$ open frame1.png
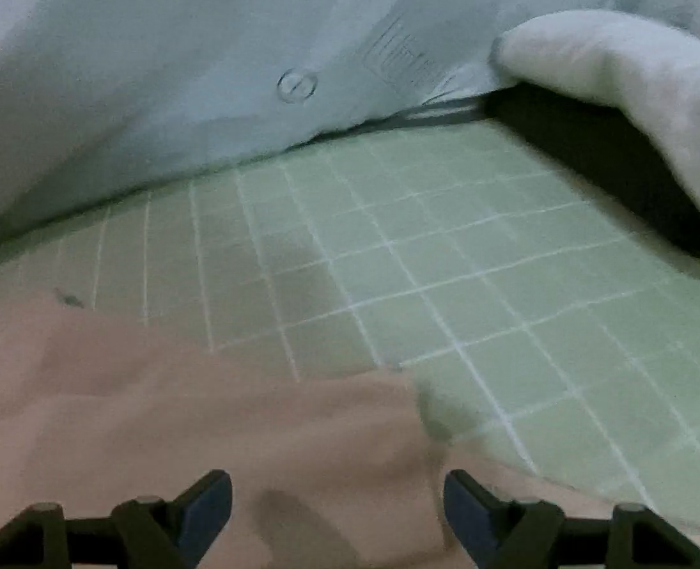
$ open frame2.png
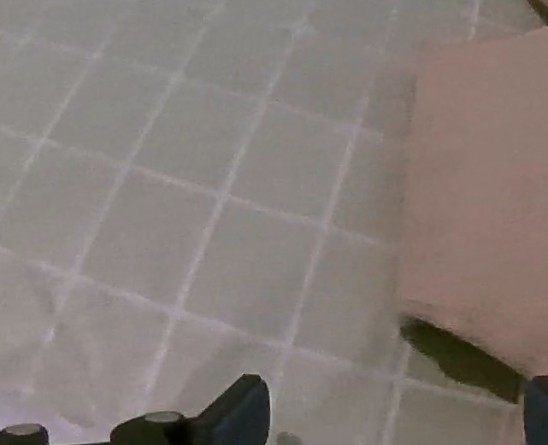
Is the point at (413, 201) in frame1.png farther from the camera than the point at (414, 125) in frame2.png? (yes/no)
yes
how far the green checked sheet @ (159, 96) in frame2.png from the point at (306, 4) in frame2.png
83 mm
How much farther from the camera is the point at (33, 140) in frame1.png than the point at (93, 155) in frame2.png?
68 mm
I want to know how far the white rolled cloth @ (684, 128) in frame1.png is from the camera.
203 mm
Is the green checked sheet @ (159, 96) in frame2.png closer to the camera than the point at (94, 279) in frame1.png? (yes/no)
yes
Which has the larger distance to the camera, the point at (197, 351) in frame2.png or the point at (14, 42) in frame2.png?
the point at (14, 42) in frame2.png
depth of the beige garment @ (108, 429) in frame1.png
200 mm
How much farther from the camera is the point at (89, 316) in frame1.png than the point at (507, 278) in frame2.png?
61 mm
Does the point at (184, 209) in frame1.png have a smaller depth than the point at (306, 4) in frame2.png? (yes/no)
no
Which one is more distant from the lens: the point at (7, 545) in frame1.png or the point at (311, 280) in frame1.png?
the point at (311, 280) in frame1.png
